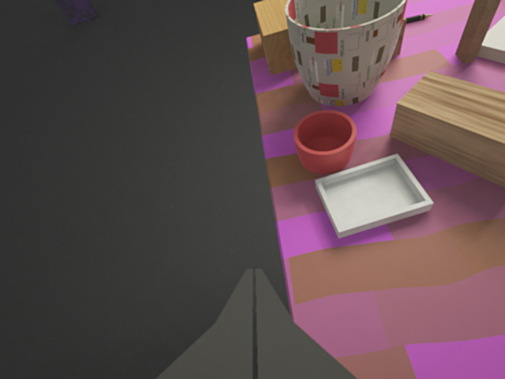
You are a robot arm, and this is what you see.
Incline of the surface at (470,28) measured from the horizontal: 90 deg
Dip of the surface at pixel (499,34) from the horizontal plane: 0 deg
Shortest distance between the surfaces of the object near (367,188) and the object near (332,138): 0.7 cm
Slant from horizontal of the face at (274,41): 90 deg
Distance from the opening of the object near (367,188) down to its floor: 0.8 cm
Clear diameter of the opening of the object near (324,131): 4.9 cm
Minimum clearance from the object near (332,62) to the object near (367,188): 8.2 cm
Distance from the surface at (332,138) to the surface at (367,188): 6.9 cm
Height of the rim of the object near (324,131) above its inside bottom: 3.0 cm
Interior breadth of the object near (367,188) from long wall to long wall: 4.8 cm
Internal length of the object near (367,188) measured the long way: 6.9 cm
